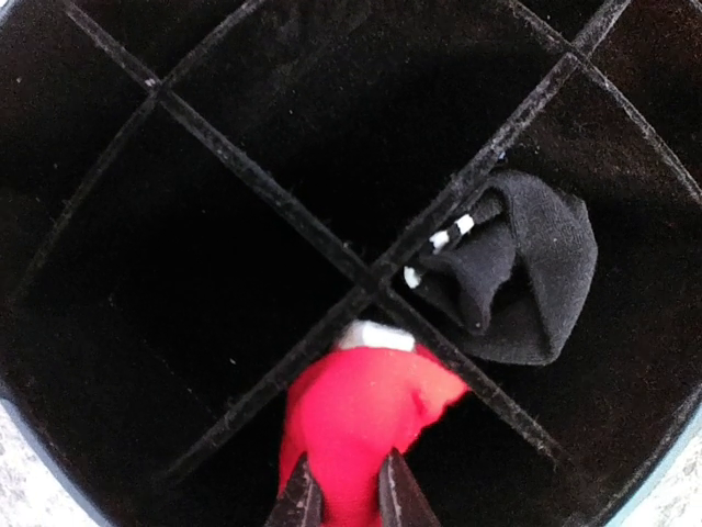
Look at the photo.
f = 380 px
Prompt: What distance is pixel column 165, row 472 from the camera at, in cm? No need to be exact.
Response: Its depth is about 9 cm.

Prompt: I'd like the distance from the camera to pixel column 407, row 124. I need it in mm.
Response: I'd say 134 mm.

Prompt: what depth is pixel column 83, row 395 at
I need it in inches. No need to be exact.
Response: 4 in or so.

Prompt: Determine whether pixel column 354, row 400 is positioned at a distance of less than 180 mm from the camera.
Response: Yes.

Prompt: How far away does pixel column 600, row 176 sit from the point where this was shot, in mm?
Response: Roughly 109 mm from the viewpoint.

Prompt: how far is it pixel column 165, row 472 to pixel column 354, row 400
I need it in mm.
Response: 62 mm or so.

